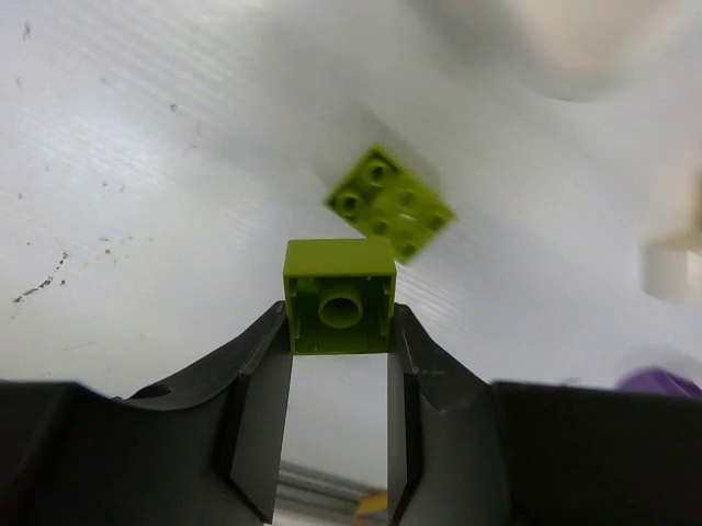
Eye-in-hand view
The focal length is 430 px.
Comparing the table located at [132, 164] and the lime green lego brick located at [340, 274], the smaller distance from the camera belongs to the lime green lego brick.
Between the lime green lego brick located at [340, 274] and the table located at [132, 164], the distance is 4 in.
The estimated depth of pixel [504, 187] from the camera is 8 in.
Pixel [272, 135] sits 7 in from the camera.
The distance from the camera to pixel [26, 115] is 6 in.
